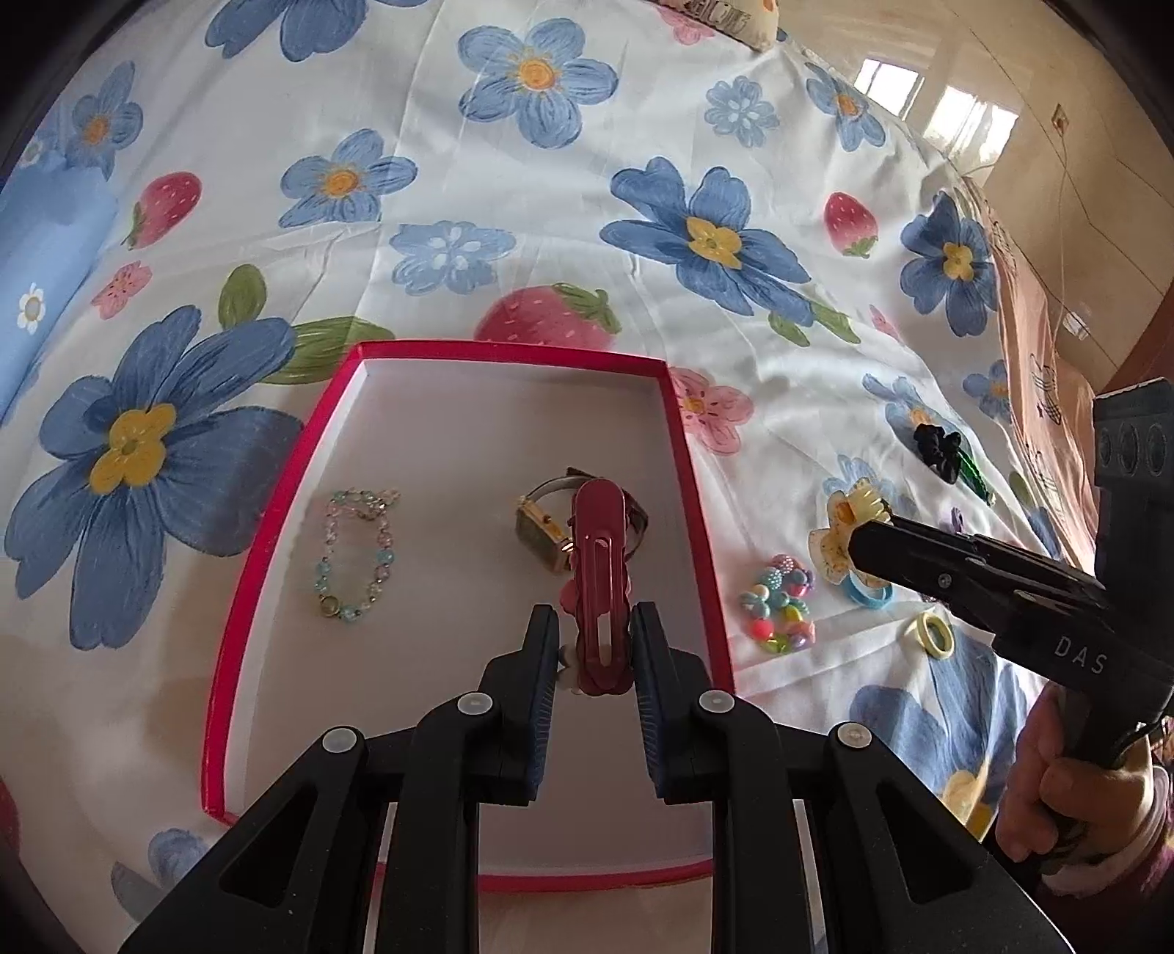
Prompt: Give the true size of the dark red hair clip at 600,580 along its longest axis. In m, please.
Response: 0.06 m

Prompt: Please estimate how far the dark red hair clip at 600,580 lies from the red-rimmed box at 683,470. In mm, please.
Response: 132 mm

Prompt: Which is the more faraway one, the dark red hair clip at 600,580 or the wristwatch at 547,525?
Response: The wristwatch

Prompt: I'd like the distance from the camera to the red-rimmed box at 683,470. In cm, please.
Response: 24 cm

